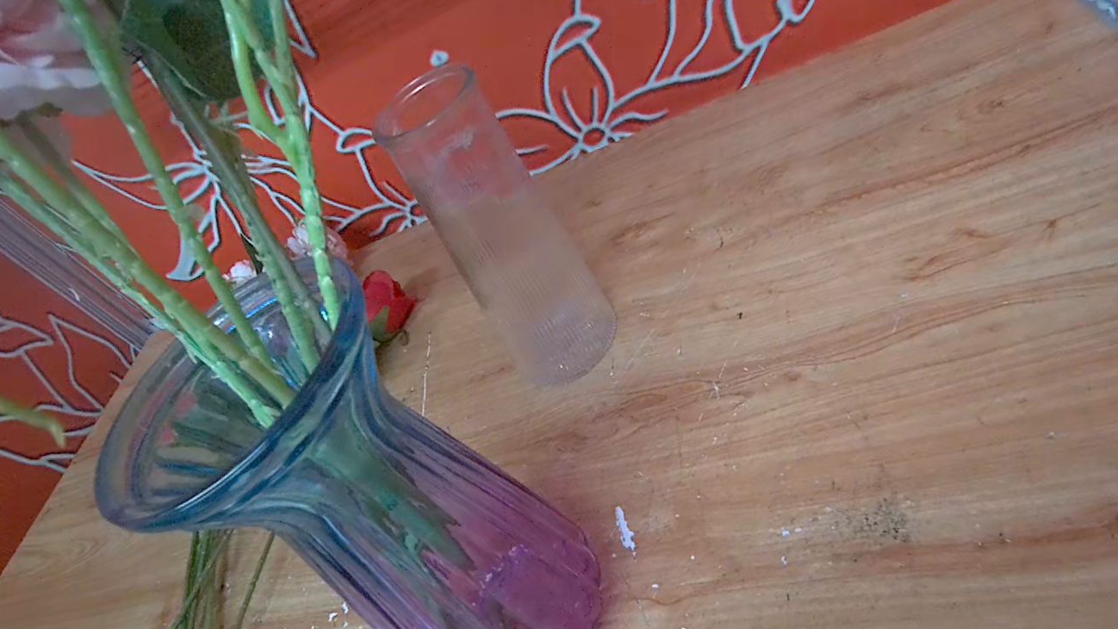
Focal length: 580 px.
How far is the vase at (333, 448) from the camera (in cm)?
25.7
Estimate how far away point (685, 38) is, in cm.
56.0
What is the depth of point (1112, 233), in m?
0.32
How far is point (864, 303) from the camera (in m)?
0.37
